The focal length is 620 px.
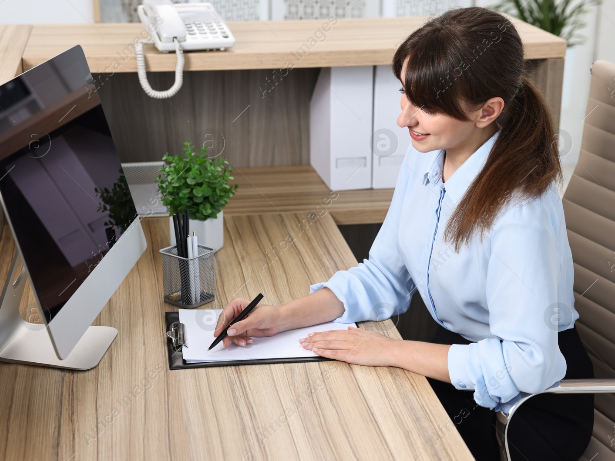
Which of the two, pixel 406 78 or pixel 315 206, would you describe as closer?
pixel 406 78

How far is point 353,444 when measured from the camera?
0.81m

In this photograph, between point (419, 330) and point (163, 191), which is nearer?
point (163, 191)

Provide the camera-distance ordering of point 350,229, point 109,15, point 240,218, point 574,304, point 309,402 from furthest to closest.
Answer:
1. point 109,15
2. point 350,229
3. point 240,218
4. point 574,304
5. point 309,402

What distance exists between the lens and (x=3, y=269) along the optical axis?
1.28 m

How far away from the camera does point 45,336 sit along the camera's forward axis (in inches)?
40.4

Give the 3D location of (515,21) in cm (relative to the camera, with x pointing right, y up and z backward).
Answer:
(56, 56, -167)

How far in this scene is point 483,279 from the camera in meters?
1.05

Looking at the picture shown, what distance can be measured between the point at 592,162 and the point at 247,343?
0.80m

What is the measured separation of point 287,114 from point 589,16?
3273 mm

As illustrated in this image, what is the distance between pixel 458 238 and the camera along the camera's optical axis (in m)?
1.05

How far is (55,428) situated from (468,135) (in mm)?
788

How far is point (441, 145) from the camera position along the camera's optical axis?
1057 millimetres

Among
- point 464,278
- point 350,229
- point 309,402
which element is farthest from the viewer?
point 350,229

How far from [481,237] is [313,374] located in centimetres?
35

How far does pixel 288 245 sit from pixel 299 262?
0.08 meters

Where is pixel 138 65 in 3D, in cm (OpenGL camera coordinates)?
(-38, 38, -140)

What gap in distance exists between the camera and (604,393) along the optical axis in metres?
1.27

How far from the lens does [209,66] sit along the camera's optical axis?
1.43 m

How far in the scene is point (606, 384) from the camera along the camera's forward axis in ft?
3.25

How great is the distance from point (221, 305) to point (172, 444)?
1.26 feet

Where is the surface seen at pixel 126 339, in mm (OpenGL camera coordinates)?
(-309, -186, -1043)

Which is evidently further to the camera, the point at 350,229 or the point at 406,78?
the point at 350,229
